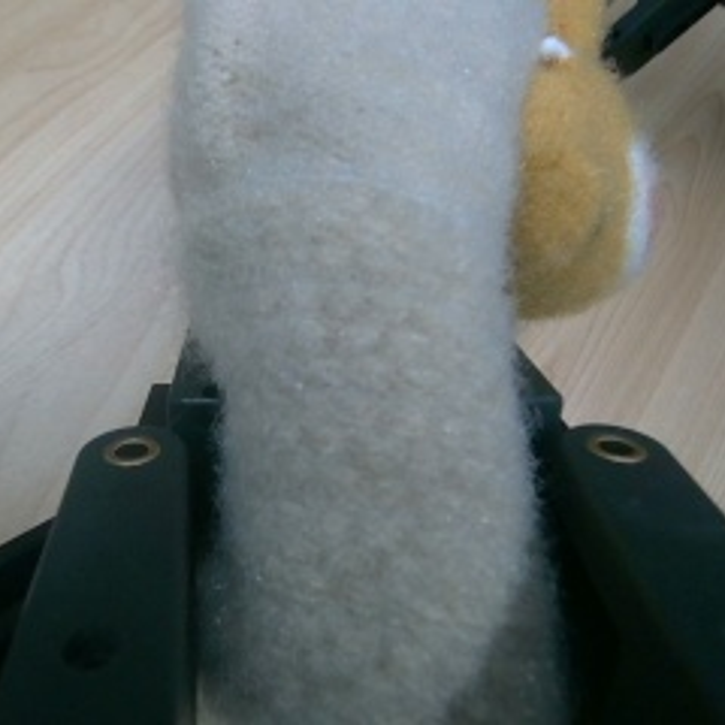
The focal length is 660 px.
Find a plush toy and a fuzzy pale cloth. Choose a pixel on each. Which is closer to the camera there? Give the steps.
Plush toy: at (581, 222), depth: about 9.0 cm
Fuzzy pale cloth: at (376, 581), depth: about 6.4 cm
Depths: 6.4 < 9.0
Answer: fuzzy pale cloth
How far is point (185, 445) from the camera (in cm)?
8.2
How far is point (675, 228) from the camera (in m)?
0.29
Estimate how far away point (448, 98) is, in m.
0.08
